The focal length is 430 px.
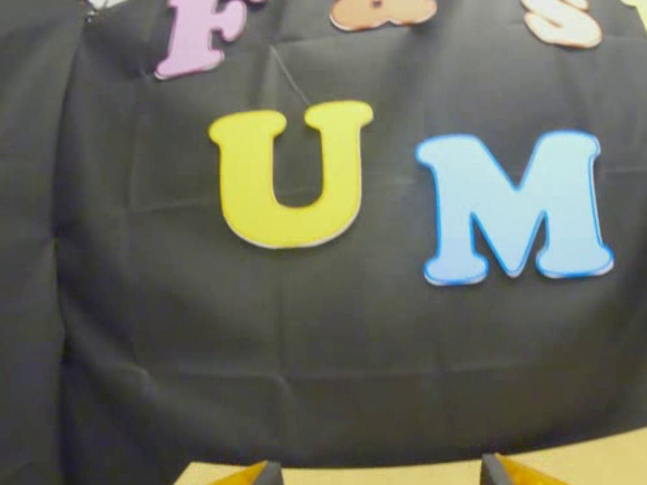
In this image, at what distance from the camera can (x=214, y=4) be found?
1.27 m

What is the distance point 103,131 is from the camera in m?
1.25

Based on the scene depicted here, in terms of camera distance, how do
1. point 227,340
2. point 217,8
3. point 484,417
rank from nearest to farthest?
point 484,417 < point 227,340 < point 217,8

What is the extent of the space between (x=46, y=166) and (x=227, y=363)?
3.199 feet

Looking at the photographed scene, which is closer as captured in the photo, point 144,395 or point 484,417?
point 484,417

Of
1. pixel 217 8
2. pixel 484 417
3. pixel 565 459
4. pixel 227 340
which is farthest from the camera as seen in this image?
pixel 217 8

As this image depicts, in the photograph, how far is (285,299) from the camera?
98.2 centimetres

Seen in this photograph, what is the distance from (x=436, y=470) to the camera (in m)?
0.68

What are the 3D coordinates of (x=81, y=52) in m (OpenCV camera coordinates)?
(-1.078, -0.936, 1.387)

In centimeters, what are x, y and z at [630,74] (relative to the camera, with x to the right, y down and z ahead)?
(83.8, -57.5, 84.9)

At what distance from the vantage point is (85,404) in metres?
1.02

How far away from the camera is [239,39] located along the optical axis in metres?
1.20

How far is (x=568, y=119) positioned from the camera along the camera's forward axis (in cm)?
88.6

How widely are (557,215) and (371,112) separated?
0.56 m

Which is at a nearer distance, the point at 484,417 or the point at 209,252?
the point at 484,417

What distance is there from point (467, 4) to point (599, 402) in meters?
1.32

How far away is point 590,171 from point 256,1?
48.89 inches

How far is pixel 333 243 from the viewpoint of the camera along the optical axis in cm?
99.2

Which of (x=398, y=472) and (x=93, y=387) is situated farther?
(x=93, y=387)

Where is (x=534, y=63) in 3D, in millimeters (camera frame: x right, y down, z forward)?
(551, -578, 936)

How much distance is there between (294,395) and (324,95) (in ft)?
2.90

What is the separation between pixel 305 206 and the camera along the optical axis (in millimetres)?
1033

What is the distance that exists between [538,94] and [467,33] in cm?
29.8
